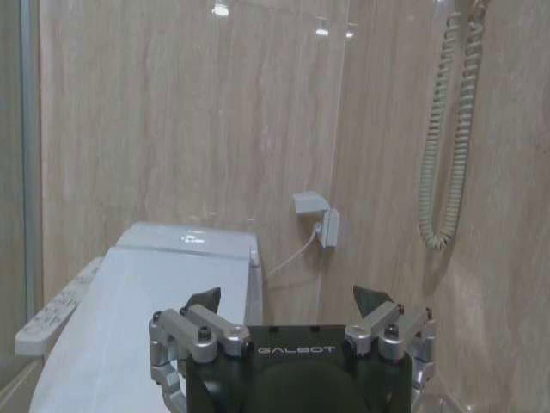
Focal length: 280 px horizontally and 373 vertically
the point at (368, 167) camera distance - 769 millimeters
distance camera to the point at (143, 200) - 1047 millimeters
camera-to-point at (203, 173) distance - 1052 millimeters
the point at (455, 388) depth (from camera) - 395 millimeters
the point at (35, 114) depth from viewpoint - 979 millimeters
